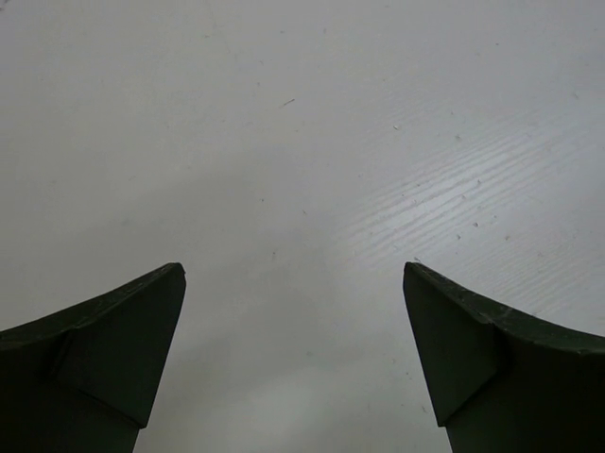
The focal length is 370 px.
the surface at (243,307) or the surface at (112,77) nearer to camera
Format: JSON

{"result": "surface at (243,307)"}

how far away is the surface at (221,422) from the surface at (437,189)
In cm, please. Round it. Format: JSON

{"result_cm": 20}

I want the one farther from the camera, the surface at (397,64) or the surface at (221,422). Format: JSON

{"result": "surface at (397,64)"}

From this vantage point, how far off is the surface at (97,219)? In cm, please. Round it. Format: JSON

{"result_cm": 28}

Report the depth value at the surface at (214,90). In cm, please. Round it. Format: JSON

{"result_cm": 29}

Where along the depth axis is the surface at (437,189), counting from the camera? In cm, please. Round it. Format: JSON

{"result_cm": 24}

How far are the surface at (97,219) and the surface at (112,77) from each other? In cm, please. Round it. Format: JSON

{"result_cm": 13}

